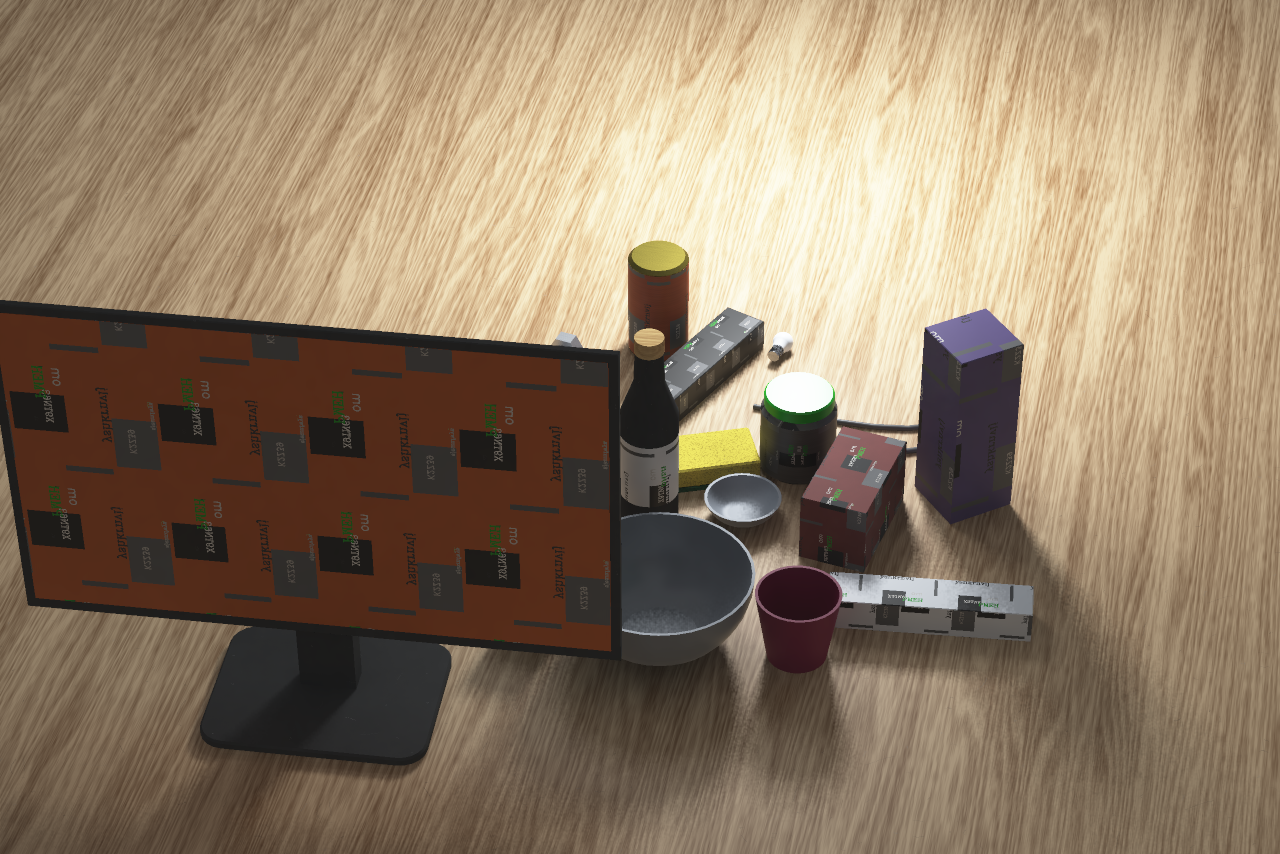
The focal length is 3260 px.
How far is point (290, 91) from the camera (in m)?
4.023
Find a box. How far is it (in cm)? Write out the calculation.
Pixel: (852, 499)
Edge pixels: (835, 565), (868, 432)
Size in pixels = √((868 - 835)² + (565 - 432)²) = 137 px
Physical size ≈ 14.7 cm
Depth = focal length · physical size / size in pixels = 3260 · 14.7 / 137 = 349.8 cm
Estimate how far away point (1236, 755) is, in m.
3.077
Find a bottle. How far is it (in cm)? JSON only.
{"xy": [649, 433], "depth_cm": 325.3}
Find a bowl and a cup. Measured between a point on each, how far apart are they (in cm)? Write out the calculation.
Bowl: at (742, 499), depth ≈ 337.7 cm
Cup: at (797, 616), depth ≈ 320.4 cm
Difference across the image ≈ 12.1 cm
Depth difference = 337.7 - 320.4 = 17.3 cm
Total distance = √(difference across the image² + depth difference²) = √(12.1² + 17.3²) = 21.1 cm
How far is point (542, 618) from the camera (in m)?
3.036
